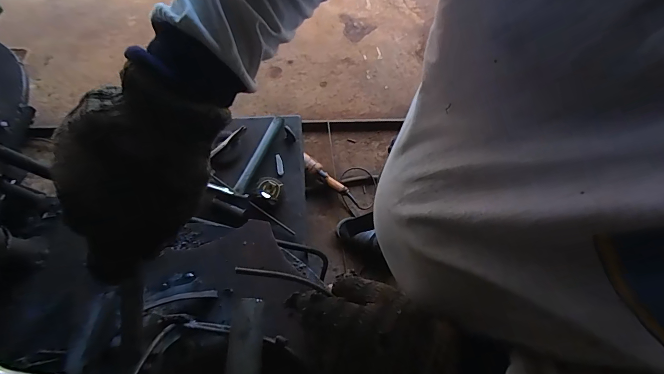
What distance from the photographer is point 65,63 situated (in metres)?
1.59

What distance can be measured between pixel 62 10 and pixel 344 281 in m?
2.23

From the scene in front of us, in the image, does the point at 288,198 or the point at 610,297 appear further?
the point at 288,198

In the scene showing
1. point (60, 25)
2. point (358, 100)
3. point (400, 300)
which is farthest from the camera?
point (60, 25)

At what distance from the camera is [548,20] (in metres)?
0.16

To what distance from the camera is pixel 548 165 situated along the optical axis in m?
0.19

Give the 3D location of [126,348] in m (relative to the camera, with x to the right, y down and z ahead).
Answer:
(-0.220, 0.173, 0.381)

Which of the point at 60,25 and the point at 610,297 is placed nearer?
the point at 610,297

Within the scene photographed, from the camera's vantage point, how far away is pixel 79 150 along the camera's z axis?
0.736 ft

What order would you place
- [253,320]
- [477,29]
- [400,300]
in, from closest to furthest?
[477,29] → [400,300] → [253,320]

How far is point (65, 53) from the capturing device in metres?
1.61

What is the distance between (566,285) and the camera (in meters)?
0.20

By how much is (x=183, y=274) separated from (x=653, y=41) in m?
0.43

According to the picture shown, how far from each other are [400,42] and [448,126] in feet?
5.15

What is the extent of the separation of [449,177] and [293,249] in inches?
19.60

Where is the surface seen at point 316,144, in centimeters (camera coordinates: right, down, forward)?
(-6.1, -16.6, 139.4)

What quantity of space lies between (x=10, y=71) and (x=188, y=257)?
33.2 cm

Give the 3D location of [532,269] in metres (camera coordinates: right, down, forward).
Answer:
(0.117, 0.048, 0.208)

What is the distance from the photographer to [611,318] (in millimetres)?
181

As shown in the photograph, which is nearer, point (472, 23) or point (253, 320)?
point (472, 23)

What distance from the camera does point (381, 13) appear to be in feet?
5.99

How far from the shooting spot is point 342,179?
1349 mm

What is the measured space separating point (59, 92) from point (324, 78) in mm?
1138
